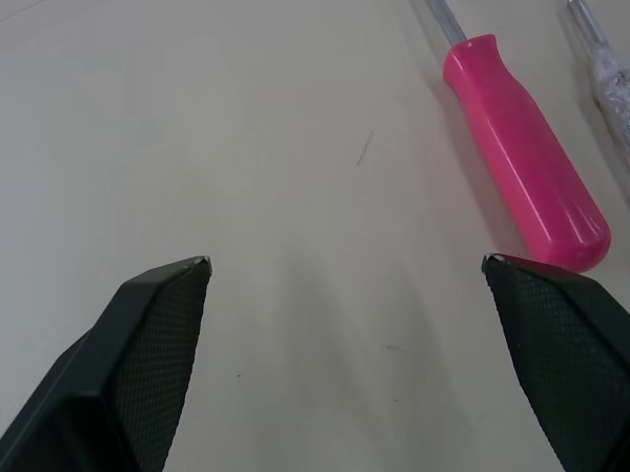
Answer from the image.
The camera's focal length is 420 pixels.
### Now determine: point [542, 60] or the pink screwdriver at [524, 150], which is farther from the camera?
point [542, 60]

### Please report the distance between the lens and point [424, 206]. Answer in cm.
14.8 cm

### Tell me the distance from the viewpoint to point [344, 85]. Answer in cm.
17.2 cm

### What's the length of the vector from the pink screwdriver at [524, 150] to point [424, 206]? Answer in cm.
3.7 cm

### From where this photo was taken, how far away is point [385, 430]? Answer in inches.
5.1 in

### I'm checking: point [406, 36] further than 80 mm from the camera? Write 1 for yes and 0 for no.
1

